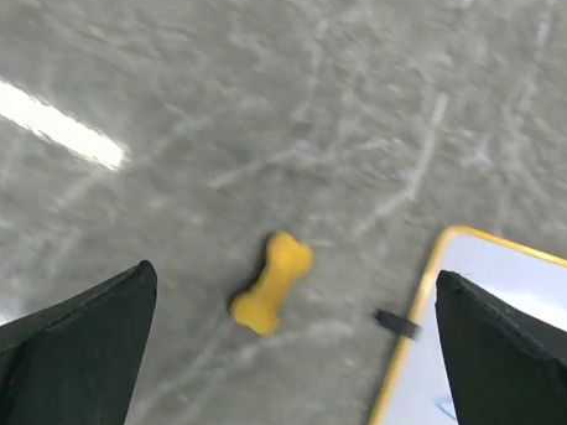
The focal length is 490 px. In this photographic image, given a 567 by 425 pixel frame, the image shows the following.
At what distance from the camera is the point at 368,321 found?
415 millimetres

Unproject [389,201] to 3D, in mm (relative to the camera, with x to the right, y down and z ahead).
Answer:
(93, -10, 418)

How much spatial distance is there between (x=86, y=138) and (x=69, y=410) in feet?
0.847

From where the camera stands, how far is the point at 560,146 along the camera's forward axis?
0.496 meters

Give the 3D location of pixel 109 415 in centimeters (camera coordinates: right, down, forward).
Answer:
(-4.2, 5.0, 11.9)

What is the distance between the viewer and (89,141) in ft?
1.075

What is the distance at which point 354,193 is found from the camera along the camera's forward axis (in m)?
0.405

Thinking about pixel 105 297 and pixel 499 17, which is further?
pixel 499 17

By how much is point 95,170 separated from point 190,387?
0.169m

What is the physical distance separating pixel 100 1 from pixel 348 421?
37.5cm

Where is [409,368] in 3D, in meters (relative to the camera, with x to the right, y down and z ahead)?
(0.104, 0.129, 0.393)

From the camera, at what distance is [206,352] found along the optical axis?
0.363 meters

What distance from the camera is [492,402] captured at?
10.2 centimetres

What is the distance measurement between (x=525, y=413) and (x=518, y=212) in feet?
1.439

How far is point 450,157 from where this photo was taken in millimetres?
441

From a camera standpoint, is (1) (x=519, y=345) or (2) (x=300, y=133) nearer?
(1) (x=519, y=345)

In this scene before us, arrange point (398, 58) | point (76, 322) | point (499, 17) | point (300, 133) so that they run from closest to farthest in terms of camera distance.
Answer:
point (76, 322) → point (300, 133) → point (398, 58) → point (499, 17)

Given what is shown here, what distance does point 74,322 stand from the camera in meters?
0.102

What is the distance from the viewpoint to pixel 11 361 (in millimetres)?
82

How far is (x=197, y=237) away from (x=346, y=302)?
0.138 m

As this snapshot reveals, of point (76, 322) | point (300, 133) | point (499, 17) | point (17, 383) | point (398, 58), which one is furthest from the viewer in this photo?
point (499, 17)

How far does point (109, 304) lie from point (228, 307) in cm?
25.3

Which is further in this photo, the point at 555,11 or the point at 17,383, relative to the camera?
the point at 555,11
